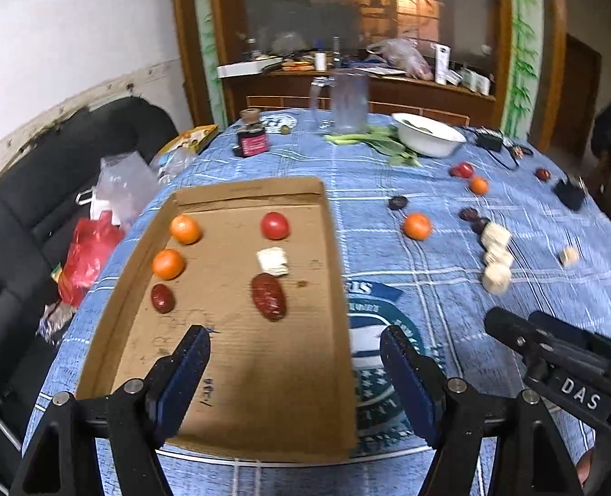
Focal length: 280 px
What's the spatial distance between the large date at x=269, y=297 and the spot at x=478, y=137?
About 64.7 cm.

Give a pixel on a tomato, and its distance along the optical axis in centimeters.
x=275, y=225, 29.6 cm

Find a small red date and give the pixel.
x=162, y=298

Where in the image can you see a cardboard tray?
x=225, y=402

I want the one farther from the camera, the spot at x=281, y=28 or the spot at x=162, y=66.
The spot at x=162, y=66.

